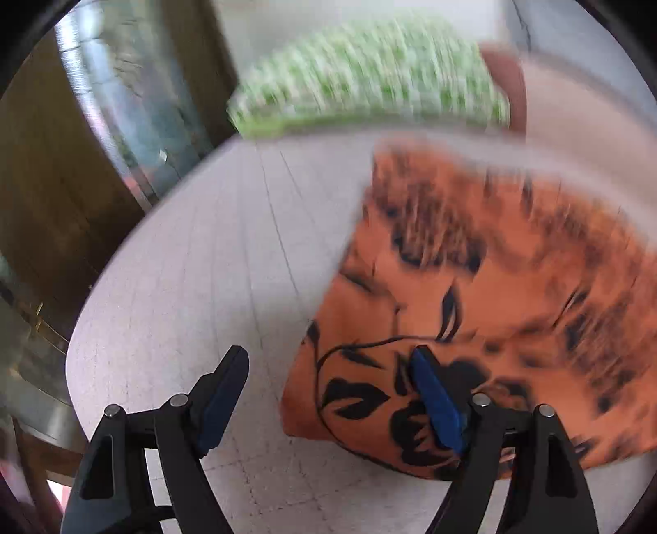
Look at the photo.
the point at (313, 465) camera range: 118 mm
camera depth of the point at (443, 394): 76 mm
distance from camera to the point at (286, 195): 289 mm
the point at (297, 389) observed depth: 114 mm
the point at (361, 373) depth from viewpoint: 111 mm
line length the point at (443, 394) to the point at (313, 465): 93 mm
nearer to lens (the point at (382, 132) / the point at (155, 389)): the point at (155, 389)
